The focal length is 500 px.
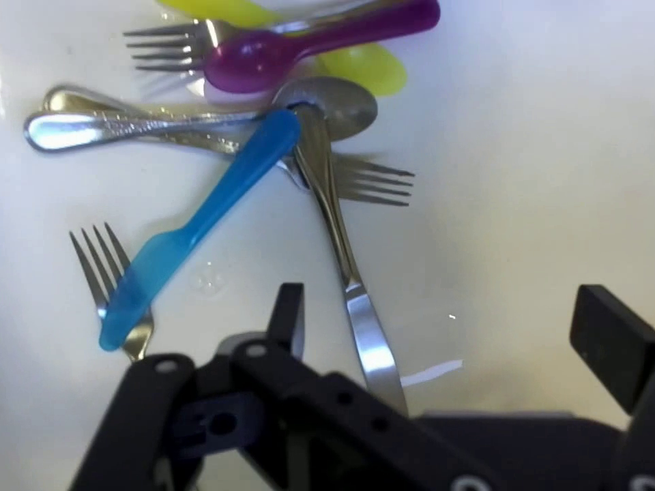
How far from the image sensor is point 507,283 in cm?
35.5

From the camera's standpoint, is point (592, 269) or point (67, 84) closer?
point (67, 84)

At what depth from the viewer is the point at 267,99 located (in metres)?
0.302

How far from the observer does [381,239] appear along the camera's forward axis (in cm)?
33.2

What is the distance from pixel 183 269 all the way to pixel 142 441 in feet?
0.725

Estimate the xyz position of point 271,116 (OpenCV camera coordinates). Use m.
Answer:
(-0.033, -0.076, 0.296)

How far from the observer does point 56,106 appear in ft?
0.910

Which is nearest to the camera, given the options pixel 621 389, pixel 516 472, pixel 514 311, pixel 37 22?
pixel 516 472

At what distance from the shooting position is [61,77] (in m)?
0.279

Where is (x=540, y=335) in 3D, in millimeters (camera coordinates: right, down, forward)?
(157, 66, 363)

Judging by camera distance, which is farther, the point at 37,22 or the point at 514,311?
the point at 514,311

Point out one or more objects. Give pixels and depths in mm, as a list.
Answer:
- fork (194, 43): 286 mm
- purple spoon (311, 46): 296 mm

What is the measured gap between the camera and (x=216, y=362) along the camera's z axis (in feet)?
0.395

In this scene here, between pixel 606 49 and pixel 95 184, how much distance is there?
0.363 m

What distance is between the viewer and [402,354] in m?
0.339

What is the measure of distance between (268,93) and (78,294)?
0.521ft

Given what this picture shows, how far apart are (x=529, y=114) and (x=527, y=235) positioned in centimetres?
8.7

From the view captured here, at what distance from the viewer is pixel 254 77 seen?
0.950 feet
